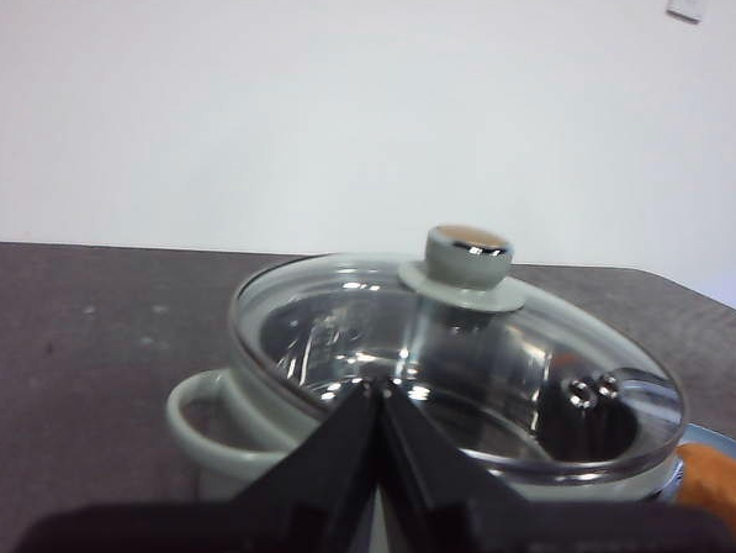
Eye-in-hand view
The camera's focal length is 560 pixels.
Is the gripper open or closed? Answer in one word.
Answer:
Closed
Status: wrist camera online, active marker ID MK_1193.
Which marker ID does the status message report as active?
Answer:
MK_1193
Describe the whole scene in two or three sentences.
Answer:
A pale pot with a clear lid sits on a dark grey surface in front of a plain white wall. The lid is tilted and has a rounded pale knob with a tan top. Part of an orange object on a bluish dish shows at the right edge, and dark gripper fingers reach in from the bottom.
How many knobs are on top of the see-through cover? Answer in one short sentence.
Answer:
There is one knob.
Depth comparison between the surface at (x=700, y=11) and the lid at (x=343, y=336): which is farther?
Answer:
surface at (x=700, y=11)
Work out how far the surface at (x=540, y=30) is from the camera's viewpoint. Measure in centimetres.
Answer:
86.9
